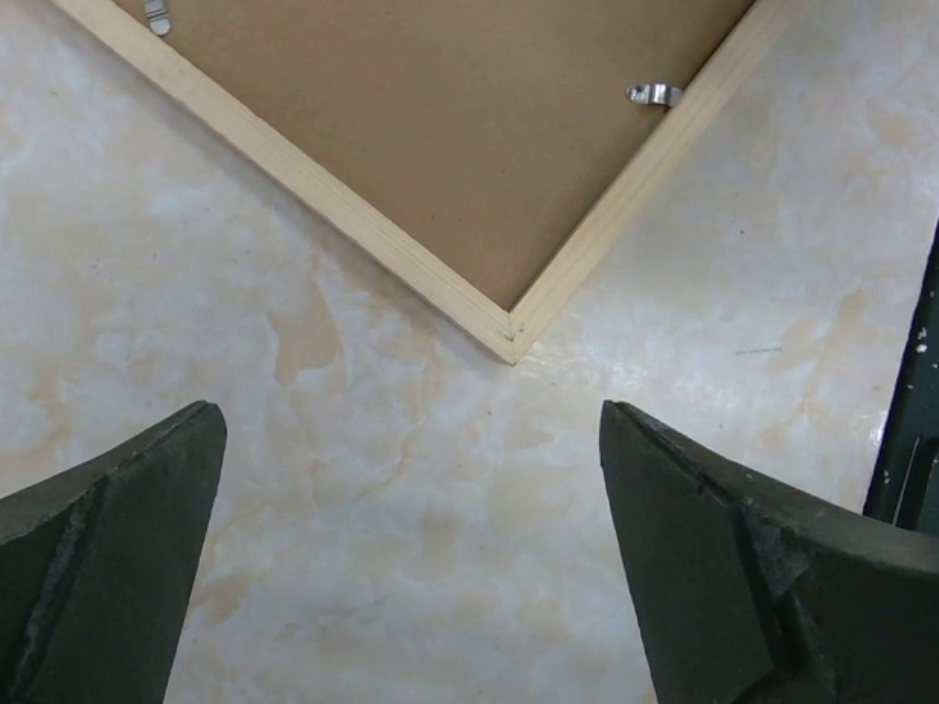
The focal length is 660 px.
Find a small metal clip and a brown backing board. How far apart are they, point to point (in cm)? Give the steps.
Small metal clip: at (663, 95), depth ≈ 25.8 cm
Brown backing board: at (439, 80), depth ≈ 26.5 cm
Offset in the image plane ≈ 8.9 cm
Depth offset = 26.5 − 25.8 = 0.7 cm
Straight-line distance = √(offset in the image plane² + depth offset²) = √(8.9² + 0.7²) = 8.9 cm
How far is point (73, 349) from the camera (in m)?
0.272
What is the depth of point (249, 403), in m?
0.272
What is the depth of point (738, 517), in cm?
8.8
